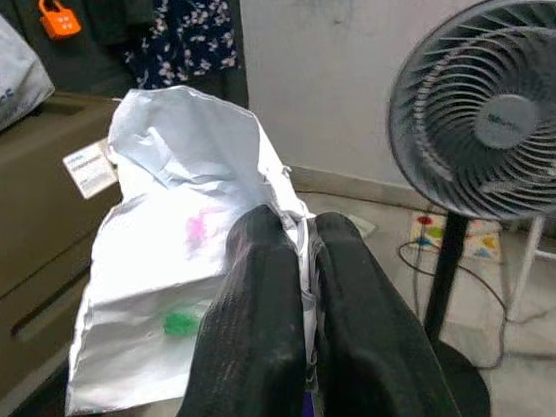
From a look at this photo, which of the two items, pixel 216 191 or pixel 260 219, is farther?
pixel 216 191

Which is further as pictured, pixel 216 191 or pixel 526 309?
pixel 526 309

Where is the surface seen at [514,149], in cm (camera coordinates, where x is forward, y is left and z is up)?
(49.5, -28.2, 7.0)

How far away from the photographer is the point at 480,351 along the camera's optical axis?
1005 millimetres

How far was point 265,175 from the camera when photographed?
0.327ft

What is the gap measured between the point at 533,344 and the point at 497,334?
0.078m

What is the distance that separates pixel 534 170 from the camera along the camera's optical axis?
497mm

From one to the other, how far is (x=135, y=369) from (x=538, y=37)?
1.711ft

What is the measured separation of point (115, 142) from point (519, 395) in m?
1.067

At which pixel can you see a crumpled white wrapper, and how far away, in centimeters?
(178, 284), 10.5 centimeters

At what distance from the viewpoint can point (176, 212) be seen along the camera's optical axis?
0.123 m

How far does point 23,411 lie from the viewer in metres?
0.420

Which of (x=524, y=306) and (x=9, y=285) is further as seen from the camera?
(x=524, y=306)

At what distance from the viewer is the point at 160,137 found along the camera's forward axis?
12.6 centimetres

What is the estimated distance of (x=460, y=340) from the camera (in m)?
1.032

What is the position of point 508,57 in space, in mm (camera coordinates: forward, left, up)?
(464, -258, 169)

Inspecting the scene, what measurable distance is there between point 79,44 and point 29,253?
694 millimetres

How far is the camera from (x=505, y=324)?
3.501 ft
